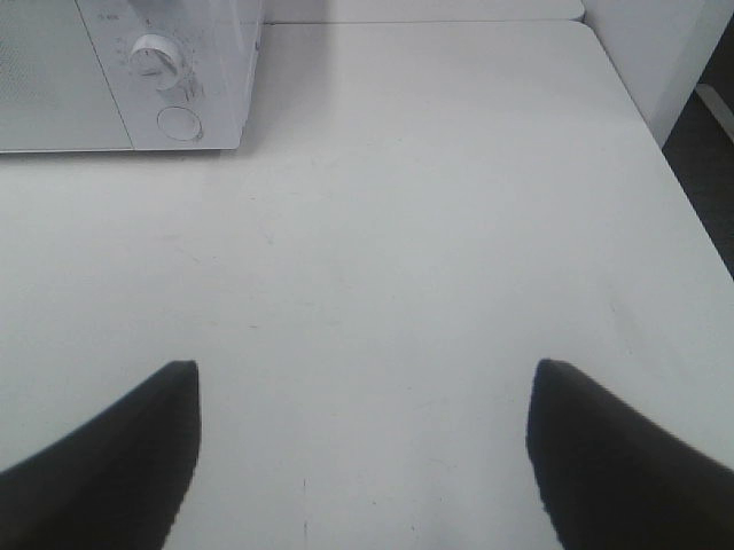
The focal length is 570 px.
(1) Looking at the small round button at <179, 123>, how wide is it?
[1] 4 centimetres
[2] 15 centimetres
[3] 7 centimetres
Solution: [1] 4 centimetres
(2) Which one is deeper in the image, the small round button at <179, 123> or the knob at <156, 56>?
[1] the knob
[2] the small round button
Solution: [2] the small round button
